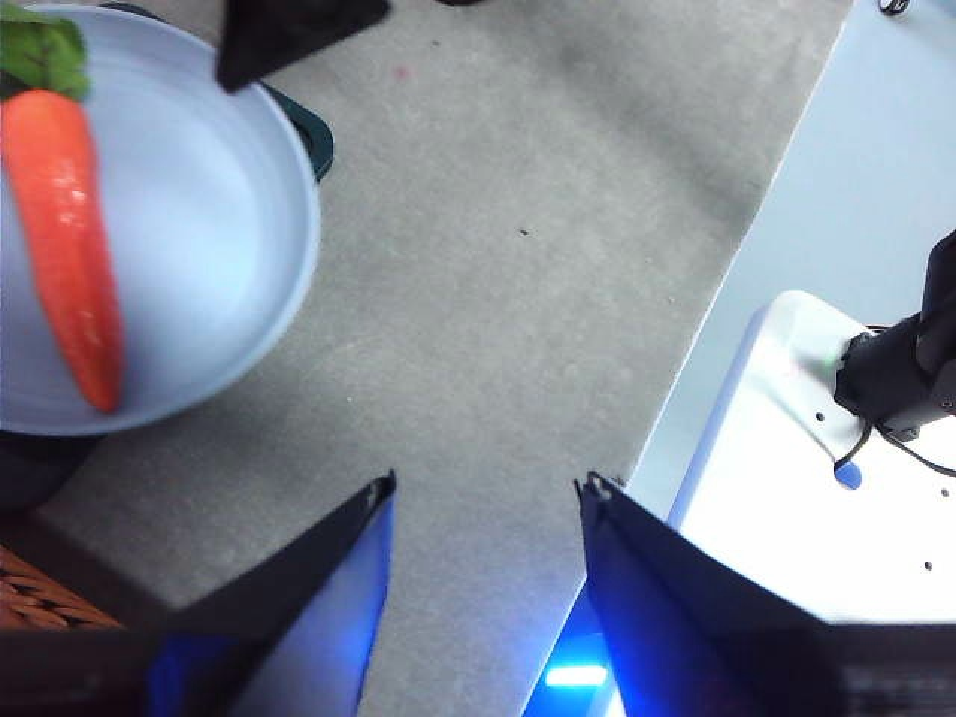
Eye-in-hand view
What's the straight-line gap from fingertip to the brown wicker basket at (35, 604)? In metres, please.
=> 0.200 m
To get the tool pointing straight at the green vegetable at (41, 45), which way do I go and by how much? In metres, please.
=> left: 0.209 m / up: 0.099 m
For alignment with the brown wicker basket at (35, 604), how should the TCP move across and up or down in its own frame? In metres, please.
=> left: 0.159 m / down: 0.092 m
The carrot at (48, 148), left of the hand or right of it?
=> left
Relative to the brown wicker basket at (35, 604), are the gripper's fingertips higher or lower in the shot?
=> higher
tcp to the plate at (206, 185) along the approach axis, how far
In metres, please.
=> 0.258 m
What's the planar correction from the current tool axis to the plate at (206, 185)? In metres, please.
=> left: 0.151 m / up: 0.031 m
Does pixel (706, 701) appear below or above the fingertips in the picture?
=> below
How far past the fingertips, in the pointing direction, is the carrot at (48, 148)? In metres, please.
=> 0.213 m
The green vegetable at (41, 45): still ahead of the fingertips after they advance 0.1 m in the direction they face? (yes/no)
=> yes
